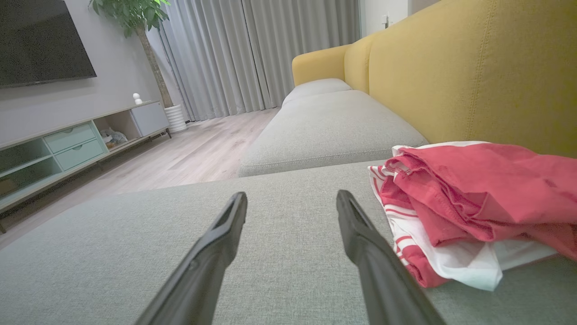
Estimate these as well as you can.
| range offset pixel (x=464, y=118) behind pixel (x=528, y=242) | 31cm. |
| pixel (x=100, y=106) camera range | 234cm. |
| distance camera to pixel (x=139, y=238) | 32cm. |
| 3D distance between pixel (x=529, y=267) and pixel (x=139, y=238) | 45cm. |
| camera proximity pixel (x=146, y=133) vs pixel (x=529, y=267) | Pixel (x=529, y=267). |
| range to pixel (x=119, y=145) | 228cm. |
